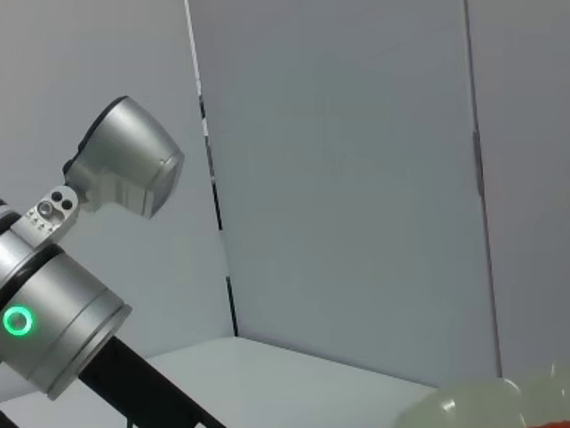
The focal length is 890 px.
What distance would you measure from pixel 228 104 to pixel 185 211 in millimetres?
128

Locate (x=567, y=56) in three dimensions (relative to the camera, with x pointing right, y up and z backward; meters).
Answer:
(0.179, 0.099, -0.578)

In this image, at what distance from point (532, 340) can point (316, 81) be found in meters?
0.296

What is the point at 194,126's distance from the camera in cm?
96.1

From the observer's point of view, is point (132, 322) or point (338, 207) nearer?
point (338, 207)

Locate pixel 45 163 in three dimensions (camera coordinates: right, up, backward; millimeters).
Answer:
(-235, 50, -881)

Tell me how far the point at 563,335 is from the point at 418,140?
186 mm

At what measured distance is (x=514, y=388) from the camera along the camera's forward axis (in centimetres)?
57.2

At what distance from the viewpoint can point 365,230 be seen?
2.545 ft

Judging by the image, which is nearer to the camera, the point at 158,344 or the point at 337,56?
the point at 337,56

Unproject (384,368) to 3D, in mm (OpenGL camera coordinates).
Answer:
(88, -137, -787)

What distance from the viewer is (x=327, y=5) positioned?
2.502ft

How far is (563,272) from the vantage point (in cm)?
60.9

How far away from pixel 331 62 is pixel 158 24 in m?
0.242

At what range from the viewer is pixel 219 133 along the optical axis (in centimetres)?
94.6

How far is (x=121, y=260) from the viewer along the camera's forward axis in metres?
0.928

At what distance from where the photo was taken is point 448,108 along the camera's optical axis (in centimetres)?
66.9

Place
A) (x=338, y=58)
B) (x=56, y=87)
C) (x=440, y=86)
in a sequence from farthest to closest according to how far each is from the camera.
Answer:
1. (x=56, y=87)
2. (x=338, y=58)
3. (x=440, y=86)

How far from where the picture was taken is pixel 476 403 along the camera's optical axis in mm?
559

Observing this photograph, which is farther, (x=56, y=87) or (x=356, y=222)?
(x=56, y=87)

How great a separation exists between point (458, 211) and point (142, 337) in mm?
410

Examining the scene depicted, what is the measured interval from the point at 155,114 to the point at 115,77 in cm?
5.5

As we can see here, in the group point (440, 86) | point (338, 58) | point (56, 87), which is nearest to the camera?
point (440, 86)
